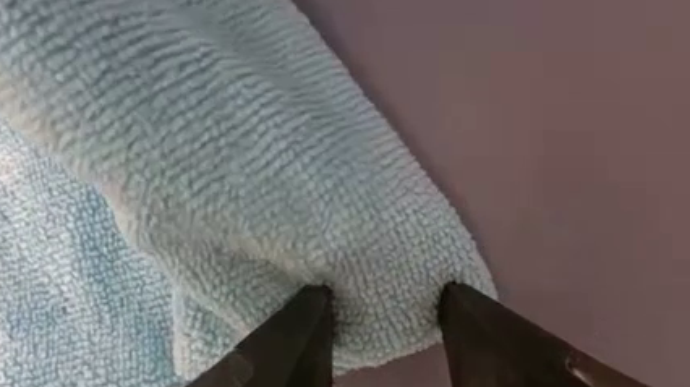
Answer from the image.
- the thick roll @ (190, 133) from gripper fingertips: 5 cm.
